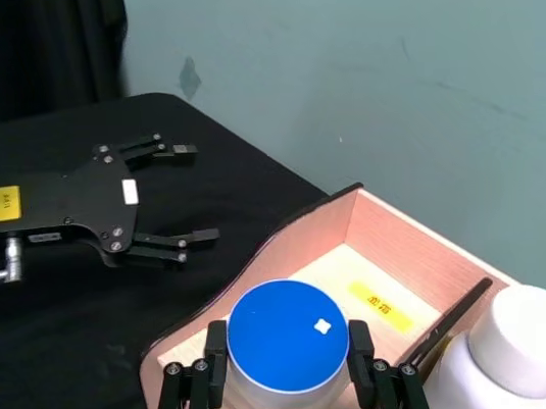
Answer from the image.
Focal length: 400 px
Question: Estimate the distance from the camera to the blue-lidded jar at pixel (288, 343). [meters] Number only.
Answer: 0.149

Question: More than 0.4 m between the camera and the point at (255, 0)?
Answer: Yes.

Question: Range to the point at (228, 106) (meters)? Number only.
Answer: 0.650

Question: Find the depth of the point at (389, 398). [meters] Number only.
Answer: 0.127

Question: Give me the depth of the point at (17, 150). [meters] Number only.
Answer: 0.562

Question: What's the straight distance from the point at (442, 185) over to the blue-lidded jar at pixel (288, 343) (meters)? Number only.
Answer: 0.324

